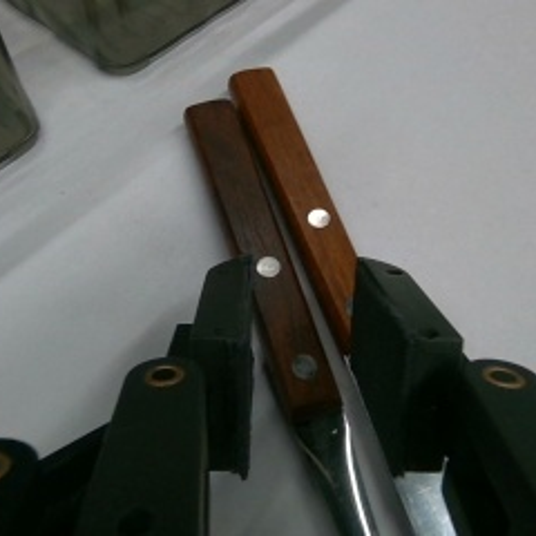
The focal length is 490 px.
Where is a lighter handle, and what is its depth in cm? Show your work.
Position in the image: (302, 190)
Edge pixels: (284, 214), (330, 195)
Size in the image = √((330 - 284)² + (214 - 195)²) = 50 px
True size ≈ 1.4 cm
Distance from the camera = focal length × true size / size in the image = 490 × 1.4 / 50 = 13.7 cm
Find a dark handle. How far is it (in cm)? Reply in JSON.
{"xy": [253, 228], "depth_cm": 11.5}
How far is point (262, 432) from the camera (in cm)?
11.1
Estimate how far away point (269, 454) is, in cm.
10.9
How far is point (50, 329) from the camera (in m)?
0.12
